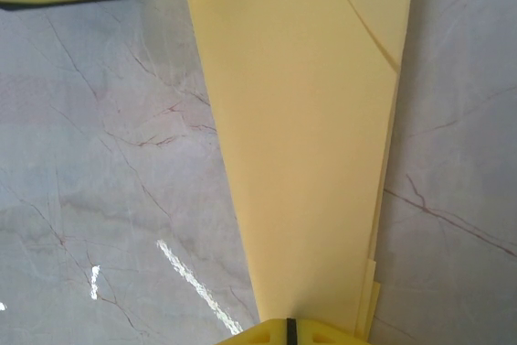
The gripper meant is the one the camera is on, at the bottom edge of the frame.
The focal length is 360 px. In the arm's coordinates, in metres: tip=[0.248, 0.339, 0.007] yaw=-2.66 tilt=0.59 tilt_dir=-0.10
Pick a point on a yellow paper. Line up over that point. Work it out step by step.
Yellow paper: pixel (301, 80)
Where the gripper would land: (298, 335)
Offset right in the image ≈ 0.005 m
Offset up in the image ≈ 0.063 m
Image right, in the arm's axes = (cos(yaw), sin(yaw)) = (cos(-2.66), sin(-2.66)) = (-0.886, -0.463)
Image up, in the arm's axes = (-sin(yaw), cos(yaw)) = (0.463, -0.886)
Move = offset right · image right + offset up · image up = 0.005 · (-0.886, -0.463) + 0.063 · (0.463, -0.886) = (0.025, -0.058) m
Target = tip + move = (0.248, 0.339) + (0.025, -0.058) = (0.273, 0.281) m
Distance to move = √(0.025² + (-0.058)²) = 0.063 m
Already lined up (within 0.02 m)? 0.063 ≥ 0.02, so no
